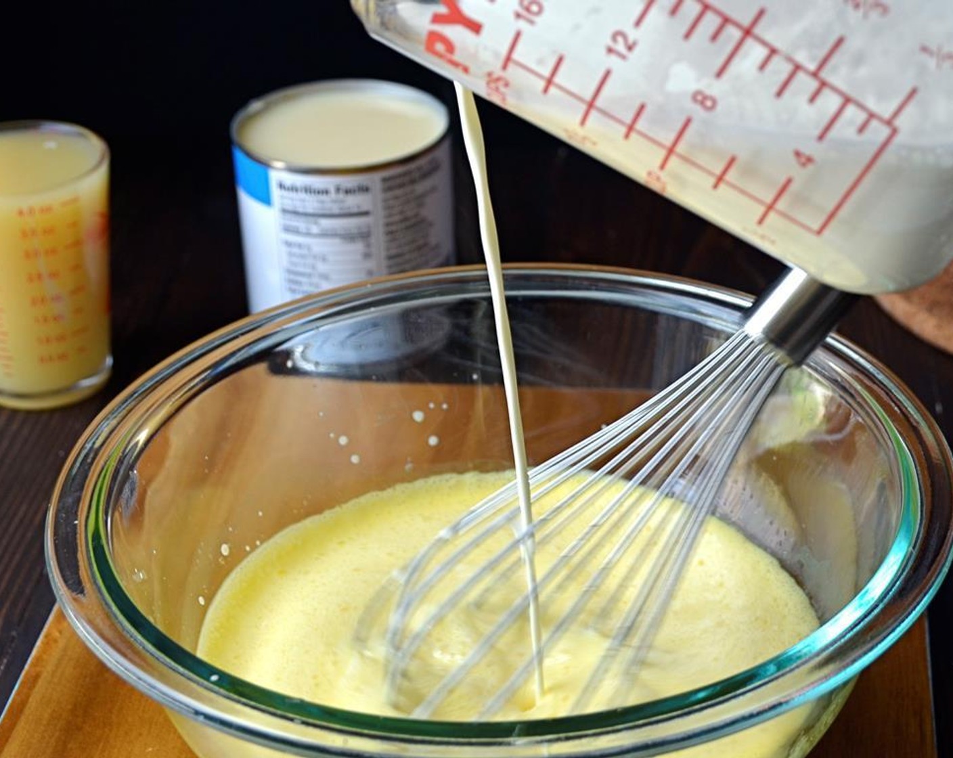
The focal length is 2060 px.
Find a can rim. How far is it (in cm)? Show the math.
Position in the image: (338, 86)
Edge pixels: (229, 128), (448, 116)
Apparent span = √((448 − 229)² + (128 − 116)²) = 219 px
Physical span ≈ 7.7 cm
Depth = focal length × physical span ÷ apparent span = 2060 × 7.7 ÷ 219 = 72.4 cm
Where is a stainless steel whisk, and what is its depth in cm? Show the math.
Position in the image: (604, 541)
Edge pixels: (399, 704), (852, 296)
Apparent span = √((852 − 399)² + (704 − 296)²) = 610 px
Physical span ≈ 16.2 cm
Depth = focal length × physical span ÷ apparent span = 2060 × 16.2 ÷ 610 = 54.7 cm
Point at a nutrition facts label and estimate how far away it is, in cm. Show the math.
Position in the image: (362, 223)
Edge pixels: (278, 244), (452, 198)
Apparent span = √((452 − 278)² + (244 − 198)²) = 180 px
Physical span ≈ 6.1 cm
Depth = focal length × physical span ÷ apparent span = 2060 × 6.1 ÷ 180 = 69.8 cm
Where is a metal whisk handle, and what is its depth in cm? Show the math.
Position in the image: (796, 314)
Edge pixels: (746, 331), (857, 295)
Apparent span = √((857 − 746)² + (331 − 295)²) = 117 px
Physical span ≈ 2.9 cm
Depth = focal length × physical span ÷ apparent span = 2060 × 2.9 ÷ 117 = 51.1 cm
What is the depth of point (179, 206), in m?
0.818
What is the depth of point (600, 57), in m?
0.456
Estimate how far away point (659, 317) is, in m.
0.609
